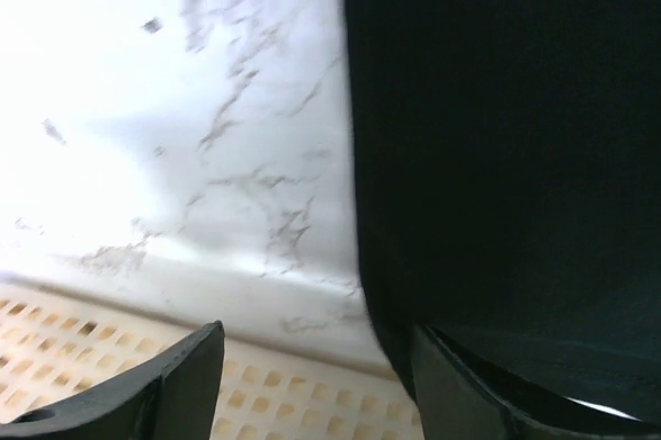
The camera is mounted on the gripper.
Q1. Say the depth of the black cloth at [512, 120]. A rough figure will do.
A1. approx. 89 mm

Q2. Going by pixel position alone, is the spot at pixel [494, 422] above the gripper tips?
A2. no

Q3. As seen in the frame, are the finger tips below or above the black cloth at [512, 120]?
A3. below

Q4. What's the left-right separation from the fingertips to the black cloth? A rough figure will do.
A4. right: 41 mm

